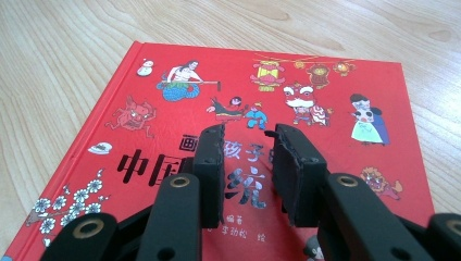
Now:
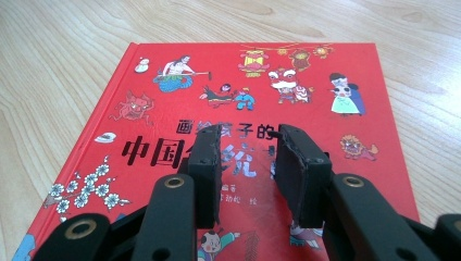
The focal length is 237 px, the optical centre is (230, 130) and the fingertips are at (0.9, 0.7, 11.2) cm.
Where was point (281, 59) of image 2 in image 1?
[297, 73]
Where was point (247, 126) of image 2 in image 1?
[257, 148]
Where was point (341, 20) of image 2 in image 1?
[363, 32]
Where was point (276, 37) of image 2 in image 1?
[292, 47]
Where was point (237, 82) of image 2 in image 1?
[249, 95]
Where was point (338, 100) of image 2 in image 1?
[359, 126]
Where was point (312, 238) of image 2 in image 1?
out of view
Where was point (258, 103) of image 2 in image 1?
[270, 122]
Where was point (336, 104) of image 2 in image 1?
[357, 131]
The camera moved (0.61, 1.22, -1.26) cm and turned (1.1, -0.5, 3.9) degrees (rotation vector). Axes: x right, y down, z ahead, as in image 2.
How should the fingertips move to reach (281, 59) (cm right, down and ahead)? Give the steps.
In image 1: (297, 73)
Lens distortion: small
With the camera's turn undone = (297, 73) rotated by (-1.1, 0.5, -3.9) degrees = (295, 73)
Disparity in x = 295 - 281 = 14 px
Pixels from centre = 295 - 230 = 65 px
Depth = (focal length * move right - pixels from centre * move ahead) / disparity = (237 * 0.61 - 65 * (-1.26)) / 14 = (144.57 - (-81.9)) / 14 = 226.47 / 14 = 16.2 cm
Right of the camera = (x - centre x) * depth / focal length = (281 - 230) * 16.2 / 237 = 3.5 cm
Down from the camera = (y - centre y) * depth / focal length = (59 - 130) * 16.2 / 237 = -4.9 cm
From the fingertips = (right, down, depth) - fingertips = (3.5, -4.9, 16.2) - (0.9, 0.7, 11.2) = (2.6, -5.6, 5.0) cm
Is that point where the fingertips would close? no
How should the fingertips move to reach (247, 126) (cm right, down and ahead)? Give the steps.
In image 1: (257, 148)
Lens distortion: small
With the camera's turn undone = (257, 148) rotated by (-1.1, 0.5, -3.9) degrees = (260, 151)
Disparity in y = 151 - 126 = 25 px
Pixels from centre = 151 - 130 = 21 px
Depth = (focal length * move down - pixels from centre * move ahead) / disparity = (237 * 1.22 - 21 * (-1.26)) / 25 = (289.14 - (-26.46)) / 25 = 315.6 / 25 = 12.6 cm
Right of the camera = (x - centre x) * depth / focal length = (247 - 230) * 12.6 / 237 = 0.9 cm
Down from the camera = (y - centre y) * depth / focal length = (126 - 130) * 12.6 / 237 = -0.2 cm
From the fingertips = (right, down, depth) - fingertips = (0.9, -0.2, 12.6) - (0.9, 0.7, 11.2) = (0.0, -0.9, 1.4) cm
Is that point where the fingertips would close? no
